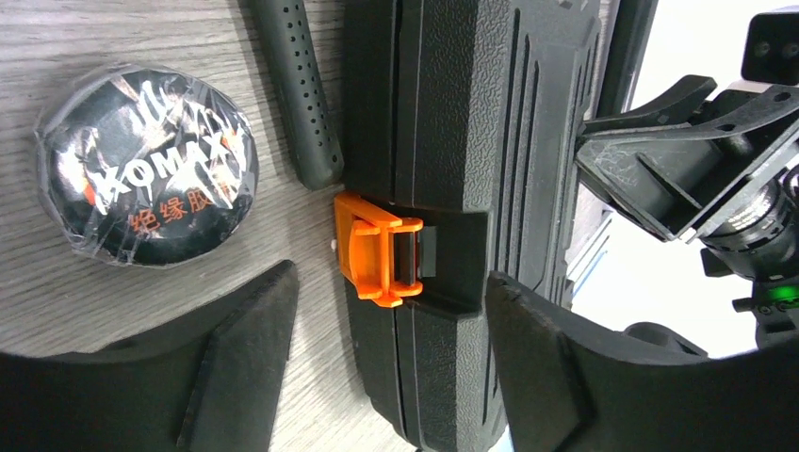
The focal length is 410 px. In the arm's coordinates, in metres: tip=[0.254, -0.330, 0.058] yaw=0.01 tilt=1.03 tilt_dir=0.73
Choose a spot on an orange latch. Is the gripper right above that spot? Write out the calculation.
Orange latch: pixel (367, 226)
Spot straight below the gripper: (308, 251)
Gap right in the image ≈ 0.005 m
Gap up in the image ≈ 0.016 m
Image right, in the arm's axes = (cos(yaw), sin(yaw)) = (cos(0.01), sin(0.01)) = (1.000, 0.010)
Image up, in the arm's axes = (-sin(yaw), cos(yaw)) = (-0.010, 1.000)
Move = gap right * image right + gap up * image up = 0.005 * (1.000, 0.010) + 0.016 * (-0.010, 1.000) = (0.005, 0.016) m
Goal = tip + move = (0.254, -0.330) + (0.005, 0.016) = (0.259, -0.314) m
Distance to move = sqrt(0.005^2 + 0.016^2) = 0.017 m
Lined up (within 0.02 m)? 0.017 < 0.02, so yes
